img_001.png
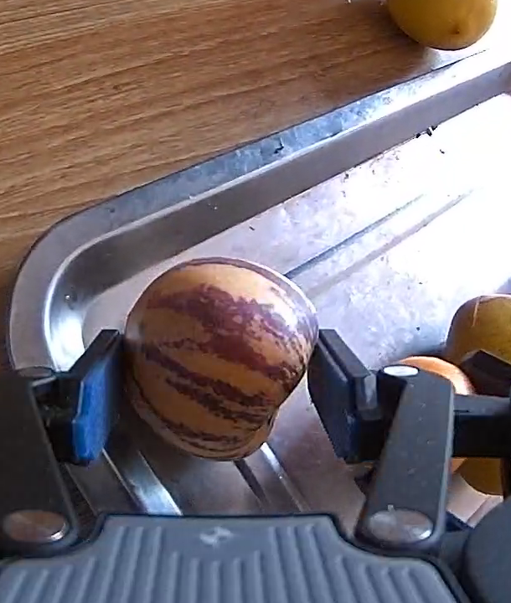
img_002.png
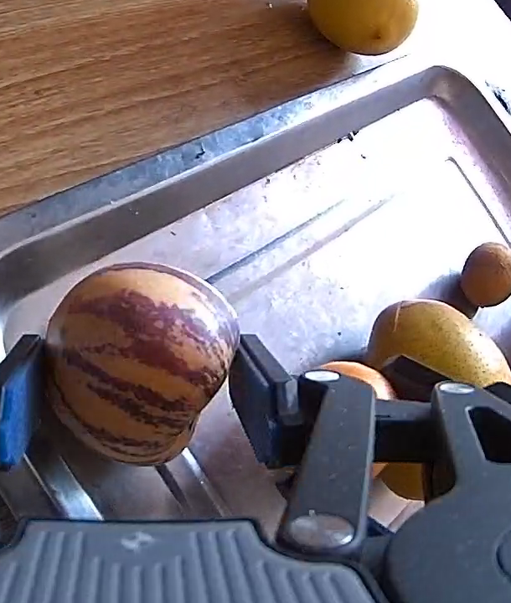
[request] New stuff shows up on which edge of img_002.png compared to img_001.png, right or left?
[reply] Right
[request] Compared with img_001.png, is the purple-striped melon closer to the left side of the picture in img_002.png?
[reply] Yes
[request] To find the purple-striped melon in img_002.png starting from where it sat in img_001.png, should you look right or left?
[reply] Left
